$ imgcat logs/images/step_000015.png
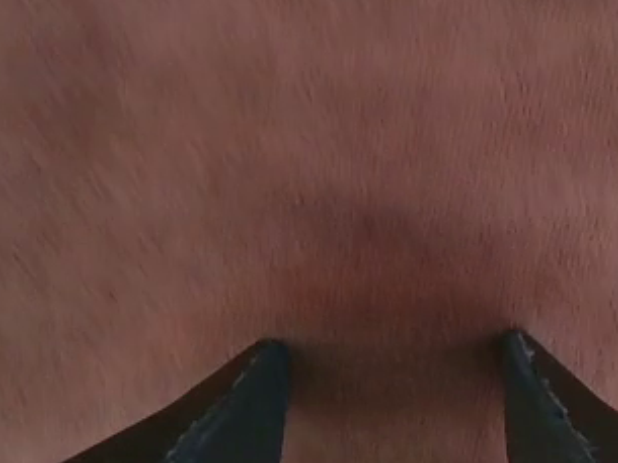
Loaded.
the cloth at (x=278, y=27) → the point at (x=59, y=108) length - 4 centimetres
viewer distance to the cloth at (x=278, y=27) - 14 centimetres
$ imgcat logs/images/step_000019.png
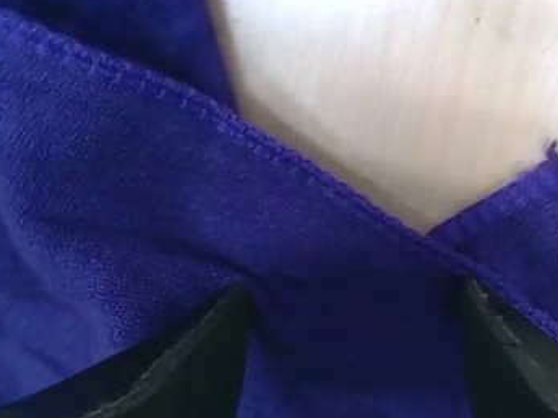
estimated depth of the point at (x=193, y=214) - 15 centimetres
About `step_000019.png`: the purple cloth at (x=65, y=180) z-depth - 15 centimetres
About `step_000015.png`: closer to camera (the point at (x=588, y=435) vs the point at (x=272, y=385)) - The point at (x=588, y=435)
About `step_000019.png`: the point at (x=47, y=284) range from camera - 16 centimetres
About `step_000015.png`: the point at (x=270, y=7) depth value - 14 centimetres
